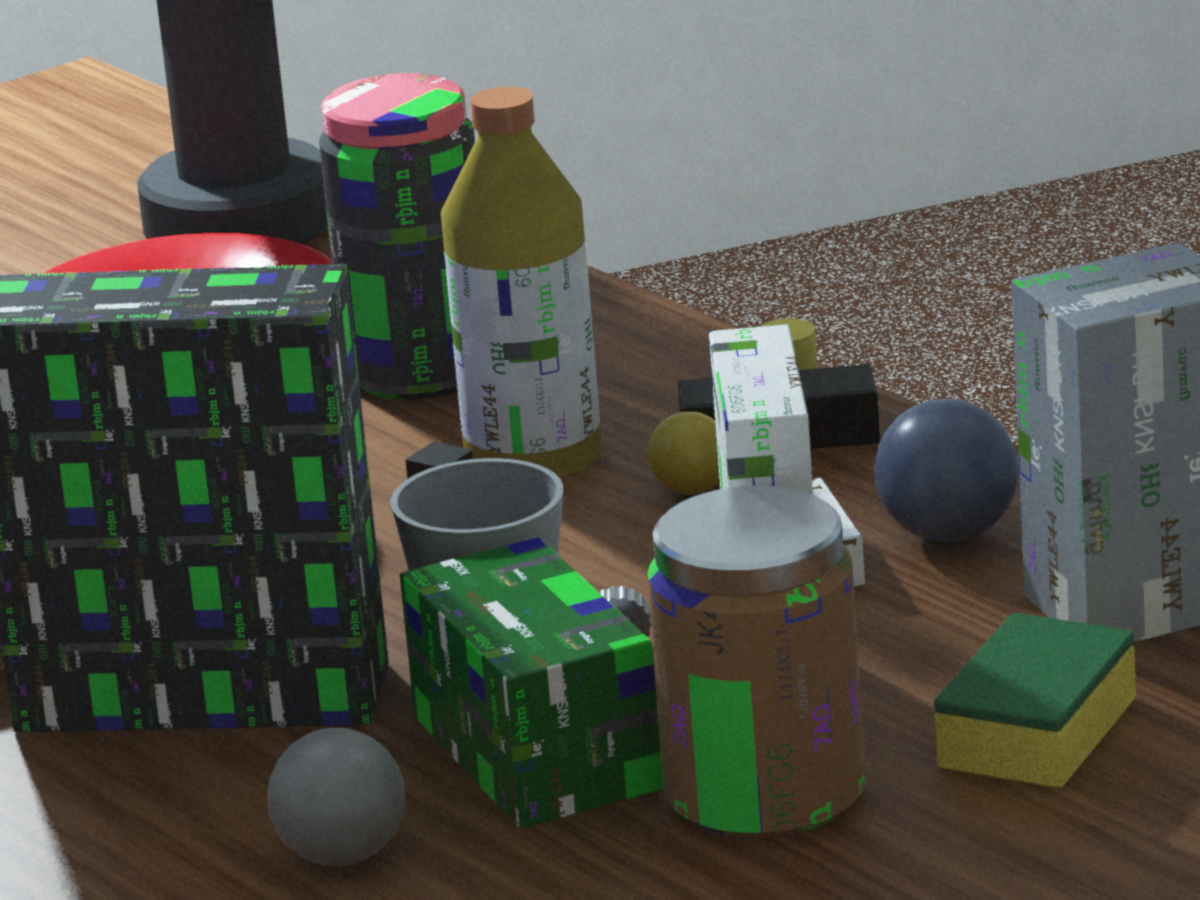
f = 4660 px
- What's the camera's distance to the box at column 185, row 502?
- As far as I can tell, the box at column 185, row 502 is 201 centimetres from the camera.
- Between the surface at column 48, row 703 and the ball at column 336, row 797, how far is it?
- Straight-line distance, the ball at column 336, row 797 to the surface at column 48, row 703: 21 centimetres.
- Need depth of the surface at column 48, row 703 from the camera.
- The surface at column 48, row 703 lies at roughly 206 centimetres from the camera.
- What depth does the camera see the bottle at column 520, row 296 at?
- The camera sees the bottle at column 520, row 296 at a depth of 223 centimetres.
- camera to the ball at column 336, row 797 distance pls
- The depth of the ball at column 336, row 797 is 190 centimetres.
- the depth at the jar at column 395, row 223?
- As far as I can tell, the jar at column 395, row 223 is 232 centimetres from the camera.
